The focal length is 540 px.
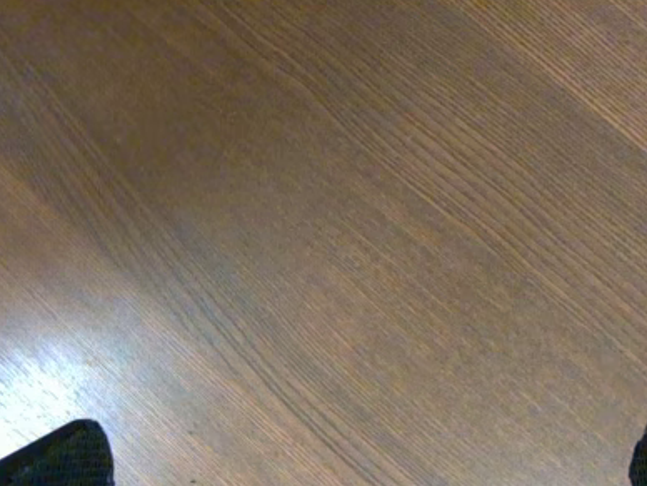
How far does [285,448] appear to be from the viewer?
356 millimetres

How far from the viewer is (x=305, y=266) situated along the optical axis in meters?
0.36

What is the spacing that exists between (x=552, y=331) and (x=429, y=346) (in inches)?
3.00

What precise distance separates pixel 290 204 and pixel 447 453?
0.616 feet

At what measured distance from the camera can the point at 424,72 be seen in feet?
1.13

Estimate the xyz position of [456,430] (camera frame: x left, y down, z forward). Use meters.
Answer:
(-0.083, 0.117, 0.329)

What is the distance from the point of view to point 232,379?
36.7 centimetres

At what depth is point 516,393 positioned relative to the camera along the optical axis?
321 millimetres

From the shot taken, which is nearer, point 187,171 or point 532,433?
point 532,433

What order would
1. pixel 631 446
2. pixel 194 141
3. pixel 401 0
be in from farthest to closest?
pixel 194 141 → pixel 401 0 → pixel 631 446

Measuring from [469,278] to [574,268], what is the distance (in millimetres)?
64

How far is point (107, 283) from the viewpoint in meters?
0.39

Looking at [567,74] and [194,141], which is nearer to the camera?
[567,74]

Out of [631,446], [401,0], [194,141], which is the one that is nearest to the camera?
[631,446]

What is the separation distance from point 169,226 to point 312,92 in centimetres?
13.3

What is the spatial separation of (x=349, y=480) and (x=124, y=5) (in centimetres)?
36.1

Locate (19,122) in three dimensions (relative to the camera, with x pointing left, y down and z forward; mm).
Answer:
(219, -87, 418)

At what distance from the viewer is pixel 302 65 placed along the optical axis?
0.37m

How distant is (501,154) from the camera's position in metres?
0.33

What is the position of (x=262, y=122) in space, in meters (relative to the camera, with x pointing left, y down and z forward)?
(0.040, -0.080, 0.371)

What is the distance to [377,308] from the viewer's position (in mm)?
345

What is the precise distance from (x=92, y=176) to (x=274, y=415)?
0.21 meters
